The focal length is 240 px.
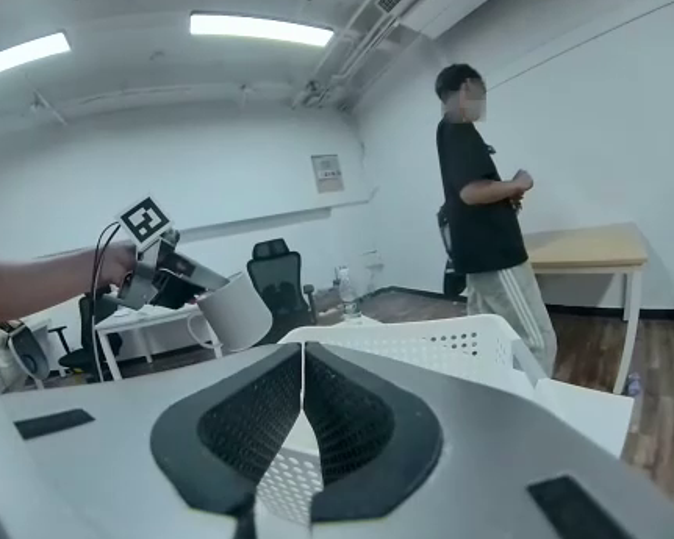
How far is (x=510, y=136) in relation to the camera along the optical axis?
1728 mm

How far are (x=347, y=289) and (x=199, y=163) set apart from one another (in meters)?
2.52

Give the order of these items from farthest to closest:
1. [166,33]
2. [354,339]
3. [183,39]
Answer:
[183,39], [166,33], [354,339]

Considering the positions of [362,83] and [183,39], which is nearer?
[183,39]

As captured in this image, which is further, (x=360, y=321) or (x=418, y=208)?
(x=418, y=208)

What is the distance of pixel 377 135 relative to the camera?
3011 mm

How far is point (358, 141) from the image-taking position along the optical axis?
3343 mm

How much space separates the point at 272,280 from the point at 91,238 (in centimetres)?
213.2

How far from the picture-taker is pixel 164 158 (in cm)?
208.0

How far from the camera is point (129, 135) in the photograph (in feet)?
5.96

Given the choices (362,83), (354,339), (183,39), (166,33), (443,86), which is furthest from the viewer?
(362,83)

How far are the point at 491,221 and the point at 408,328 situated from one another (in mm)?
734

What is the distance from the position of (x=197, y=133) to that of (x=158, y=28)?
126.4cm

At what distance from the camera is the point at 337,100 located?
9.851 feet

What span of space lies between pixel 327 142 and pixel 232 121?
4.502ft

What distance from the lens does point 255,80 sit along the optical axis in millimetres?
2132

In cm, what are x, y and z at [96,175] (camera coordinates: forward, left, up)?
(169.7, 266.8, 95.1)

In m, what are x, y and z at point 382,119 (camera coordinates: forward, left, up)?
(2.840, -0.676, 2.014)

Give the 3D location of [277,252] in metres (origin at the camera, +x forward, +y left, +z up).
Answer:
(2.173, 0.556, 0.155)

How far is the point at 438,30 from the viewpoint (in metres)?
1.56

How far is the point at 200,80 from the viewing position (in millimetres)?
1829

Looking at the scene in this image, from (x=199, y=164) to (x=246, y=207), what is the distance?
768 millimetres

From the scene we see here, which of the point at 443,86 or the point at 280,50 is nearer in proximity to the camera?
the point at 443,86
